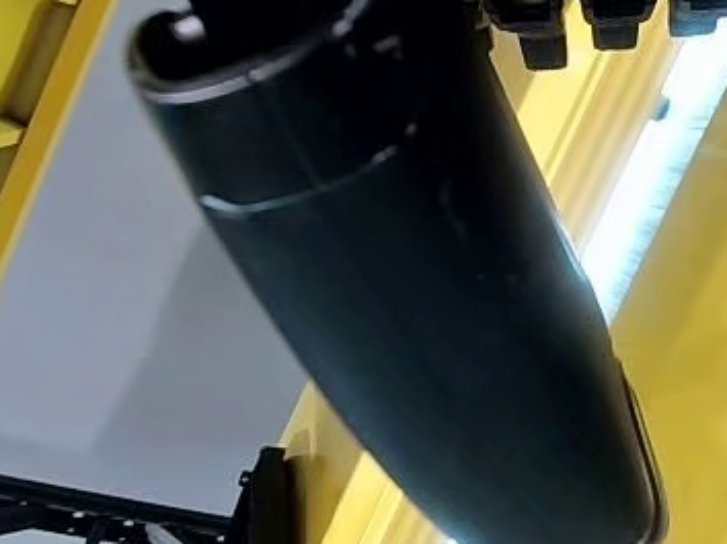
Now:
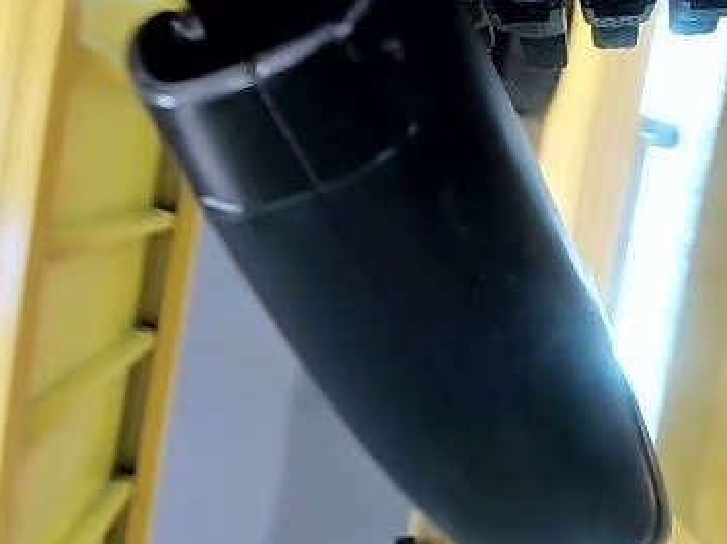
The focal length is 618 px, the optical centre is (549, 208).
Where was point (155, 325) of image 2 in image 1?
[23, 121]
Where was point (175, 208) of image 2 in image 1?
out of view
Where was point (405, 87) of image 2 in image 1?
on the gripper
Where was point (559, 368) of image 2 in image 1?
on the gripper
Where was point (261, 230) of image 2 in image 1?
on the gripper
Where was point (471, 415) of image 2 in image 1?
on the gripper
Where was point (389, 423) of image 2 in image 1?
on the gripper
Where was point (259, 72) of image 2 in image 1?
on the gripper
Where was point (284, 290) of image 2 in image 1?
on the gripper
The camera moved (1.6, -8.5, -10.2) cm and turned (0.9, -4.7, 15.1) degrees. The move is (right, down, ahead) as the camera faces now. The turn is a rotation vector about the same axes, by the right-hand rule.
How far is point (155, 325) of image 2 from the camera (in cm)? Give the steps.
Same point in image 1: (23, 121)
Lens distortion: small
Corrected for the turn = (23, 121) rotated by (-0.9, 4.7, -15.1) degrees = (102, 261)
Parallax in y = 261 − 325 = -64 px
Pixels from centre = 261 − 208 = 53 px
Depth = (focal length × move down − pixels from centre × move ahead) ÷ parallax = (618 × (-8.5) − 53 × (-10.2)) ÷ (-64) = (-5253 − (-540.6)) ÷ (-64) = -4712.4 ÷ (-64) = 73.6 cm
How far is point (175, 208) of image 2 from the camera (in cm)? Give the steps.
Same point in image 1: out of view, so can't triangulate
Depth by eye ≈ 72.2 cm
